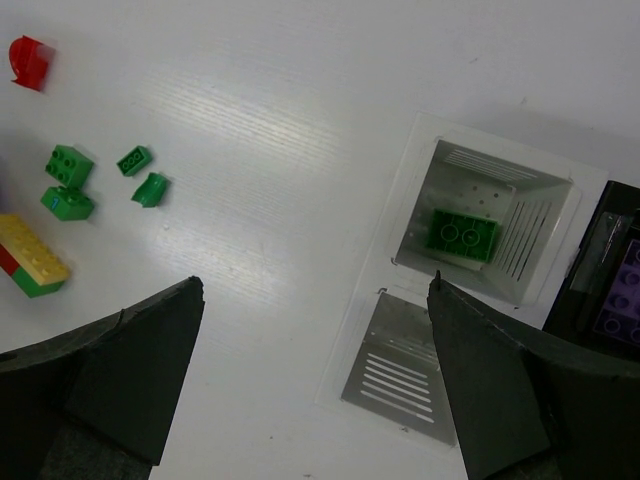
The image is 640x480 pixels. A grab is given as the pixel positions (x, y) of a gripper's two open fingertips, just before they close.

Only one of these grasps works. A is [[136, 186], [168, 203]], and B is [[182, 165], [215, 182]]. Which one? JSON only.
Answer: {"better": "A", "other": "misses"}

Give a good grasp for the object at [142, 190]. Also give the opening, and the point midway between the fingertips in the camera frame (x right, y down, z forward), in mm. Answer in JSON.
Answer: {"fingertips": [[139, 180], [170, 198]], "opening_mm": 39, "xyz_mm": [-173, -49, 391]}

